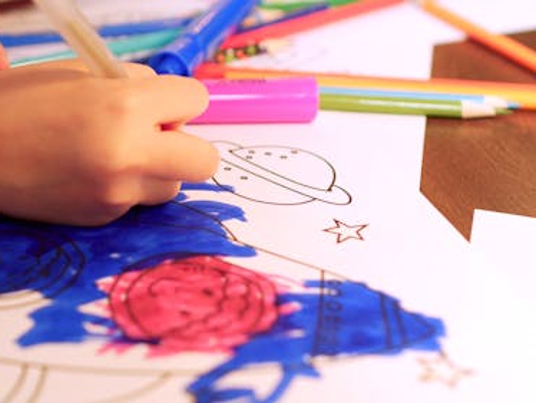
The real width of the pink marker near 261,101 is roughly 1.7 centimetres.
